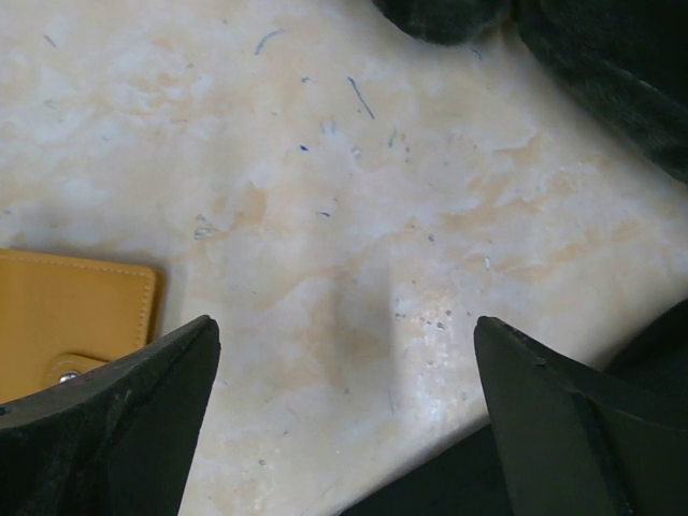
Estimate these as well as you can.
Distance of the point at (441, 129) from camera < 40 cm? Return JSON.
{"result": true}
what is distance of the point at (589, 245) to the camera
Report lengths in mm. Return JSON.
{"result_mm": 233}
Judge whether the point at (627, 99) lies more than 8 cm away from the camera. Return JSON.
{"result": true}
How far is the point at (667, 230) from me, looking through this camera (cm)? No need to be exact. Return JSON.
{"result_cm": 24}
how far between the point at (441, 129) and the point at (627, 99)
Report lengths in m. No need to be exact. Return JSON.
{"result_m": 0.08}
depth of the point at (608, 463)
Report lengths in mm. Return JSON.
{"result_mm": 72}
